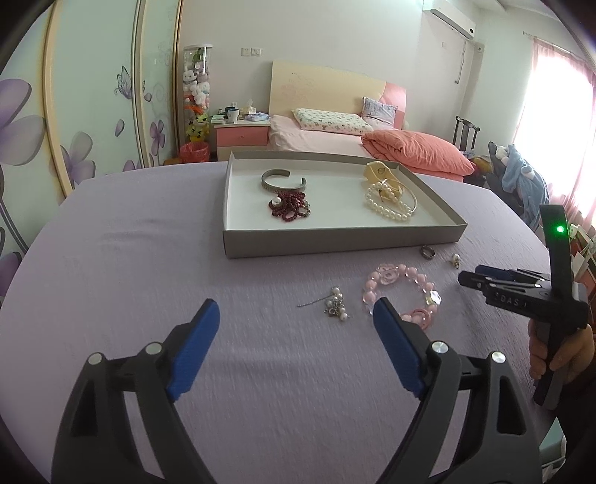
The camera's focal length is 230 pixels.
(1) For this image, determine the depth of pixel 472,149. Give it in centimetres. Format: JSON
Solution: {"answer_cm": 203.1}
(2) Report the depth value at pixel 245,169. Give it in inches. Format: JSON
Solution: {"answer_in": 13.9}
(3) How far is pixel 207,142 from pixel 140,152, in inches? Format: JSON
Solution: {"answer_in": 32.3}
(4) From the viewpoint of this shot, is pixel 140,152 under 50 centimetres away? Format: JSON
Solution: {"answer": false}
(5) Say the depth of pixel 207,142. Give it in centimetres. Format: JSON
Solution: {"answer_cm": 183.2}
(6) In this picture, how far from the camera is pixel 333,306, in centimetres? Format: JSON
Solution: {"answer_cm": 18.8}
